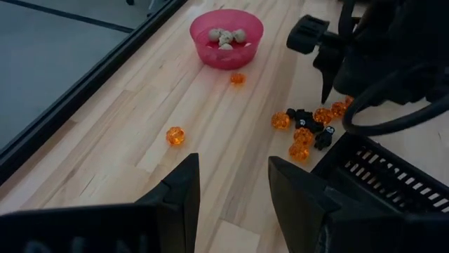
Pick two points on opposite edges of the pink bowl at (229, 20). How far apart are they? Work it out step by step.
Real span: about 10.8 cm
Edges: (193, 39), (259, 39)
Span in pixels = 259 - 193 = 66 px
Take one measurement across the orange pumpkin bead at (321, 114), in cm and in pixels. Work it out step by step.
Real span: about 2.3 cm
Edges: (314, 112), (331, 118)
Span in pixels = sqrt((331 - 314)^2 + (118 - 112)^2) = 18 px
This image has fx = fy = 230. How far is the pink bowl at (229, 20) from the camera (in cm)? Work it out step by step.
Depth = focal length * real span / span in pixels = 230 * 10.8 / 66 = 37.6 cm
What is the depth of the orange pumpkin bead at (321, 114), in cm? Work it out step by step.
Depth = focal length * real span / span in pixels = 230 * 2.3 / 18 = 29.4 cm
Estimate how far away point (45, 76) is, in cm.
160.9
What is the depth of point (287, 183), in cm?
8.9
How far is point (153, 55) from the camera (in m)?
0.40
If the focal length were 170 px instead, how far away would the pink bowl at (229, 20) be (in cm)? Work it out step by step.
Depth = focal length * real span / span in pixels = 170 * 10.8 / 66 = 27.8 cm
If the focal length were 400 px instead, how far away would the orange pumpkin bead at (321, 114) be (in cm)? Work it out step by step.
Depth = focal length * real span / span in pixels = 400 * 2.3 / 18 = 51.1 cm
